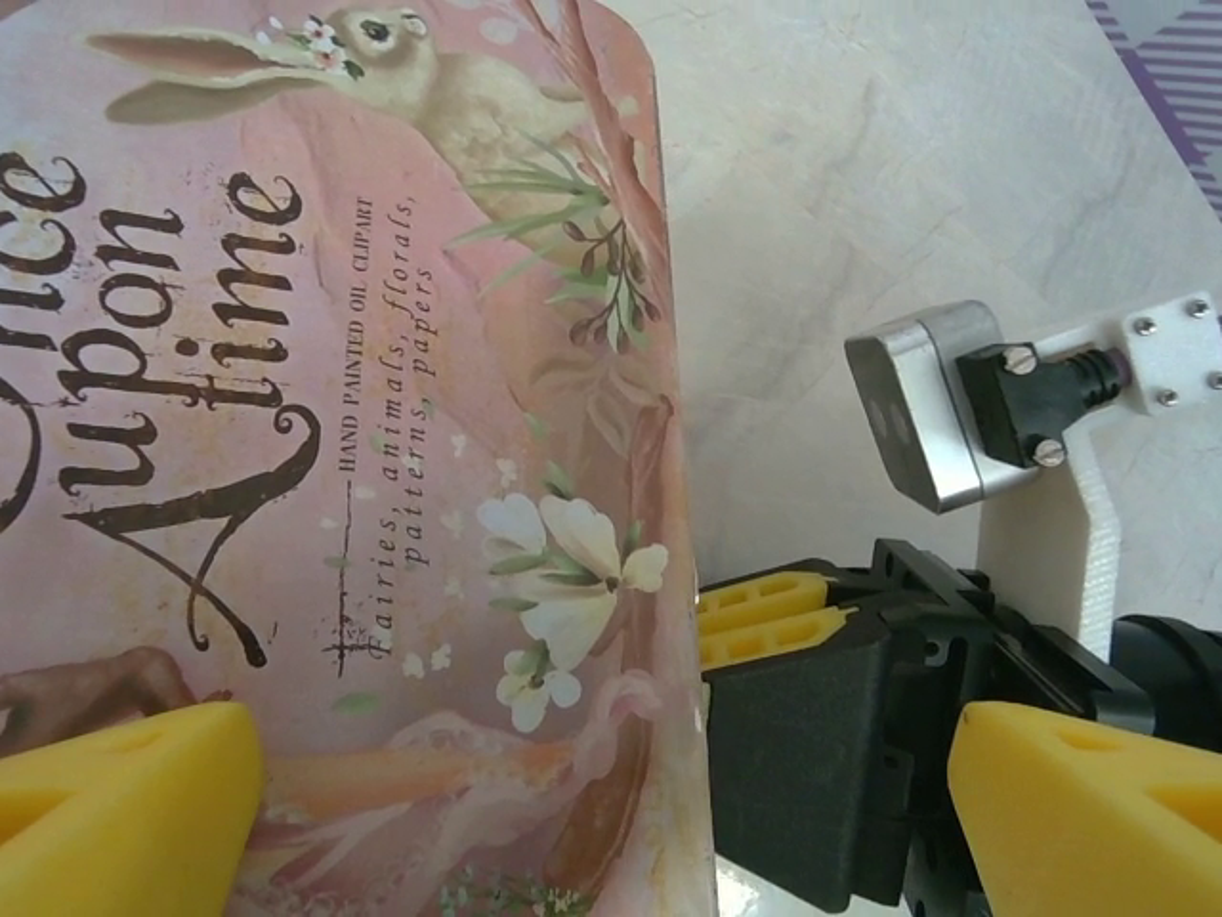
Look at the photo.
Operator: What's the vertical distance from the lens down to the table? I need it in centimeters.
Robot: Approx. 19.6 cm
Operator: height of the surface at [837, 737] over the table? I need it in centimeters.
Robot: Approx. 7.4 cm
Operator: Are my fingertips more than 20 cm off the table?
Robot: Nope
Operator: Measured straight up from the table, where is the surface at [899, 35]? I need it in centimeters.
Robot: Approx. 0.0 cm
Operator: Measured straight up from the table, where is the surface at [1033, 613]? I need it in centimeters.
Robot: Approx. 8.8 cm
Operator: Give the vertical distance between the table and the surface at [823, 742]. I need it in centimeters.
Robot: Approx. 7.2 cm
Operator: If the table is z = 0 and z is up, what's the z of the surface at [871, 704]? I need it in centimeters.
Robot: Approx. 8.0 cm
